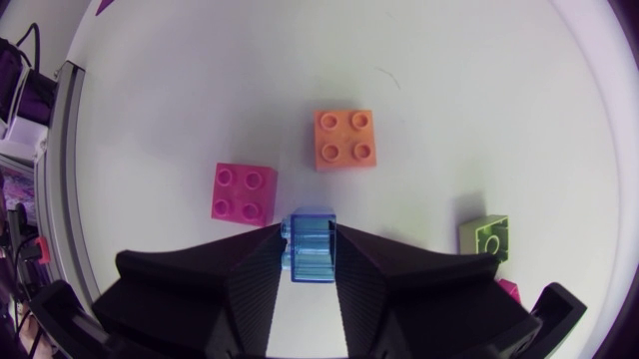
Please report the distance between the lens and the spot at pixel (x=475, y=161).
Approx. 5.0 in.
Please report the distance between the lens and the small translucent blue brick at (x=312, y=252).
Approx. 3.9 in.
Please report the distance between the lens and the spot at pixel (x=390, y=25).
Approx. 5.7 in.
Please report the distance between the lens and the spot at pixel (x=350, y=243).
Approx. 2.8 in.
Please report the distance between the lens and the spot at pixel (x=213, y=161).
Approx. 5.3 in.
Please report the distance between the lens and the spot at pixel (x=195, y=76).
Approx. 5.7 in.
